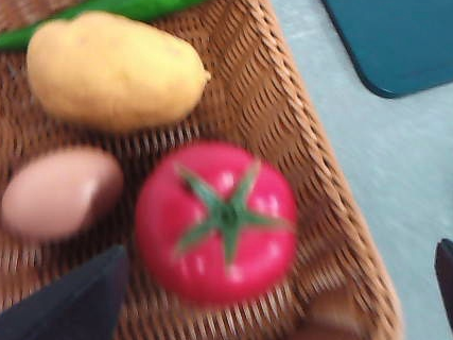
<question>Please give the horizontal and the vertical move that line up the jaws with the potato. No need to be exact. Tell me briefly.</question>
<answer>Shift it 0.09 m to the left and 0.02 m up.</answer>
<question>In this picture, how far from the camera is the egg? No need to be exact. Tell me briefly.</question>
<answer>0.24 m or so.</answer>
<question>The basket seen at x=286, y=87 or the tomato — which is the hand nearer to? Tell me briefly.</question>
<answer>Closest is the tomato.</answer>
<question>You're trying to reach the egg. Move left or right? Tell me briefly.</question>
<answer>Hmm, left.</answer>
<question>How far must the jaws travel forward to reach the level of the potato? No need to be exact. Tell me briefly.</question>
<answer>Approx. 0.14 m.</answer>
